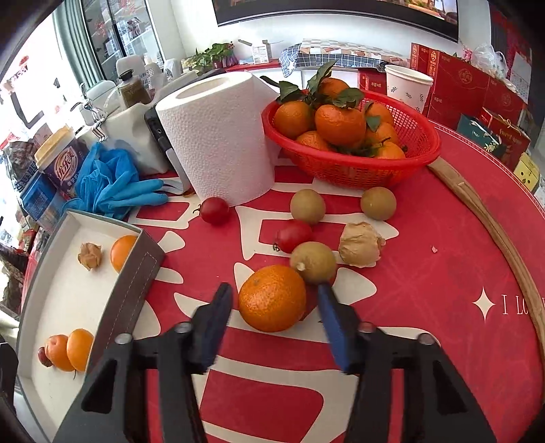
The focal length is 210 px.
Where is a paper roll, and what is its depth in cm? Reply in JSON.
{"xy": [218, 136], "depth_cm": 12.6}
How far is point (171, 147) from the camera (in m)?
0.162
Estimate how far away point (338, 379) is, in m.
0.093
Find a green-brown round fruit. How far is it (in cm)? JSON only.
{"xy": [313, 261], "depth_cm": 11.3}
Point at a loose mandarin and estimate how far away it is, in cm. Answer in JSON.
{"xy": [273, 298], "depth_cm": 9.7}
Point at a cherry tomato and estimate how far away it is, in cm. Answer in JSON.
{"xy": [293, 234], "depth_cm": 13.2}
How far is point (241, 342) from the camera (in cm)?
11.3
